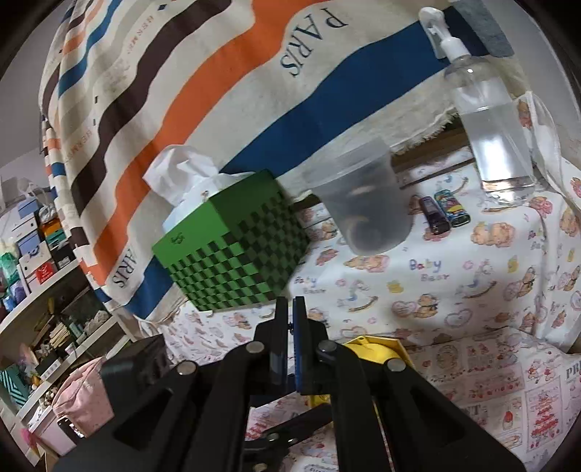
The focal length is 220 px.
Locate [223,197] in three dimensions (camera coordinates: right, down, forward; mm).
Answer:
(-68, -49, 221)

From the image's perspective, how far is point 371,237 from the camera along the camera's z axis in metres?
0.209

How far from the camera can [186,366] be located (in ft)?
0.214

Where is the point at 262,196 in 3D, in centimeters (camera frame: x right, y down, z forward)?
(-3.3, -6.2, 27.7)

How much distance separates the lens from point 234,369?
0.213 feet

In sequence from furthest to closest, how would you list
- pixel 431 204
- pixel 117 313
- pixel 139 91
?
pixel 117 313
pixel 139 91
pixel 431 204

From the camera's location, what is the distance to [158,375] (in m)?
0.122

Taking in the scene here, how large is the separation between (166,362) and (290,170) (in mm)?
271

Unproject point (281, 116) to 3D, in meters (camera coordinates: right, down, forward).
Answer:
(-0.010, -0.164, 0.251)

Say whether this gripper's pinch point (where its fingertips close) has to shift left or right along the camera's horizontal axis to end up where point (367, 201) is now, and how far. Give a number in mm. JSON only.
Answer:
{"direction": "right", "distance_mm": 70}

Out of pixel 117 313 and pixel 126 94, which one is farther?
pixel 117 313

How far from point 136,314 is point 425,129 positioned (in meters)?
0.674

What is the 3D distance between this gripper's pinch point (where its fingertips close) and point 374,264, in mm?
109

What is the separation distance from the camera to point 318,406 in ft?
0.410

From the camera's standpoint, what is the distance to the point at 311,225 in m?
0.334

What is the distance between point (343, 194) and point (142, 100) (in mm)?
373

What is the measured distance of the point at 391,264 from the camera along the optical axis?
7.48 inches

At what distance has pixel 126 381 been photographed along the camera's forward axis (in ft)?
0.258

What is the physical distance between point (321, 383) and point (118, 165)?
43.3cm

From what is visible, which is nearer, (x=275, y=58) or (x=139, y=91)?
(x=275, y=58)

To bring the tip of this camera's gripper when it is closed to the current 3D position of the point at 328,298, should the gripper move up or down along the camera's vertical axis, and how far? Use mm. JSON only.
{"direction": "down", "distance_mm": 24}

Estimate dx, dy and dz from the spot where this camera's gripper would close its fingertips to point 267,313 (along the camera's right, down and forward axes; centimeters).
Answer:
(-3.1, 5.8, 16.5)

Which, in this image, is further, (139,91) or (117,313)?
(117,313)

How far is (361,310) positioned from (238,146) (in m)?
0.268

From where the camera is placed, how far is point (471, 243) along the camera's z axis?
144 mm

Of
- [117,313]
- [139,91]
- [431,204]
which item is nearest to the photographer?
[431,204]

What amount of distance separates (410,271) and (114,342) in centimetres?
163.5
